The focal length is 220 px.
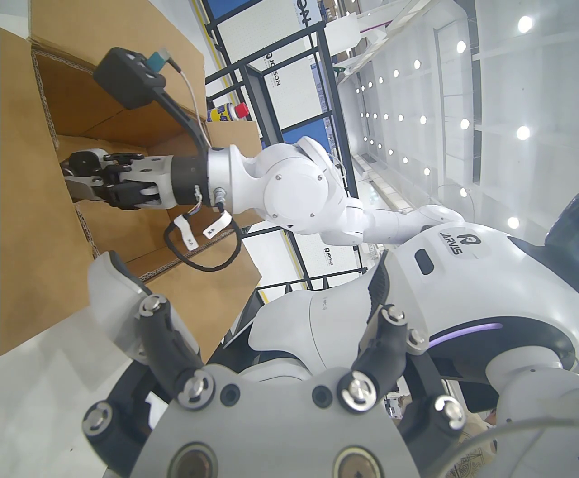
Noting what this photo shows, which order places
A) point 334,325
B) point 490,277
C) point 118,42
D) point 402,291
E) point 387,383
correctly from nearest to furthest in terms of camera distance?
point 387,383, point 402,291, point 118,42, point 490,277, point 334,325

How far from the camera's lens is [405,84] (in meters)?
4.666

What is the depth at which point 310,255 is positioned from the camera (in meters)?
3.736

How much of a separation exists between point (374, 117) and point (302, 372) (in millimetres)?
6936

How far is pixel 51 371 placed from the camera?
0.242 m

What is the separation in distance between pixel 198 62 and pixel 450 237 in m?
0.556

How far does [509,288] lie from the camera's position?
0.283 m

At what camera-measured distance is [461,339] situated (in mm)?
310

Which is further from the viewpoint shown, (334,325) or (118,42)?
(334,325)

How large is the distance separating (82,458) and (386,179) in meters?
6.774

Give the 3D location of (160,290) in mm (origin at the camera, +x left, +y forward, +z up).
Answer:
(128, 236, -53)

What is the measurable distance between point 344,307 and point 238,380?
0.464 metres

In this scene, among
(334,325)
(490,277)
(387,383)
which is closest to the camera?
(387,383)

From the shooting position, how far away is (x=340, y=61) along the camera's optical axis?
4.622 metres

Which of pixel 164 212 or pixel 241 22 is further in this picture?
pixel 241 22

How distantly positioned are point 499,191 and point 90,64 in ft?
18.723

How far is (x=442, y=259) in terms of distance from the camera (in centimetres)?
35.9

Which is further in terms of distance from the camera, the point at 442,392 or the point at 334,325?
the point at 334,325

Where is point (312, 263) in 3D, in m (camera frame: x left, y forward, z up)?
(-0.622, 3.808, -0.360)

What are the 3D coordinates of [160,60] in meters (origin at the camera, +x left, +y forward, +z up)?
(0.103, 0.180, 0.160)

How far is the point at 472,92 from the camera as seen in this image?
365.8 centimetres

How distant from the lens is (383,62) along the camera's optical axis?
4.957 m

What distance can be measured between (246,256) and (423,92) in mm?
5921
